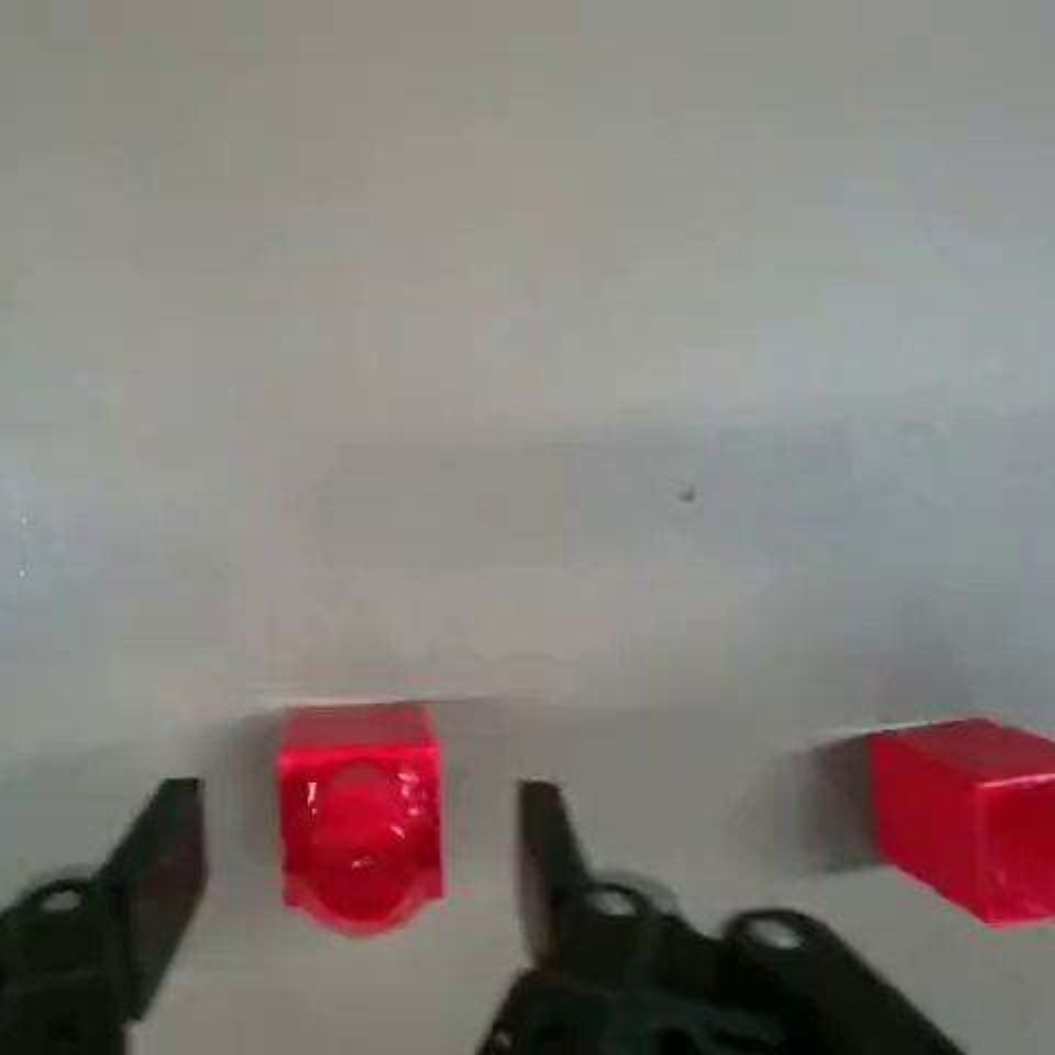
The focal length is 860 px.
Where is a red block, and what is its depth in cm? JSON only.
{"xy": [357, 768], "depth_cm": 16.8}
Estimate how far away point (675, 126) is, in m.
0.202
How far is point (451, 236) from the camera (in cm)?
19.9
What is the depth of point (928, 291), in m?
0.207
